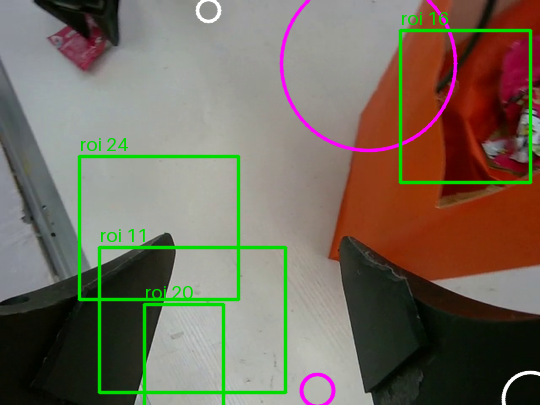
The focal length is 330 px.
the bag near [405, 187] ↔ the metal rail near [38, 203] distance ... 0.449 m
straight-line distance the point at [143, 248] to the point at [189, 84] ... 0.397 m
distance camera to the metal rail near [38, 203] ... 0.427 m
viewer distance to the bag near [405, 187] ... 0.191 m
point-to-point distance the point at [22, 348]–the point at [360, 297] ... 0.098 m
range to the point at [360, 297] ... 0.118 m
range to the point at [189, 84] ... 0.467 m
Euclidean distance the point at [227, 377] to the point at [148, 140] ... 0.314 m
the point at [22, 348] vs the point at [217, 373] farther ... The point at [217, 373]
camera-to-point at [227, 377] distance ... 0.368 m
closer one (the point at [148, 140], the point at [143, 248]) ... The point at [143, 248]
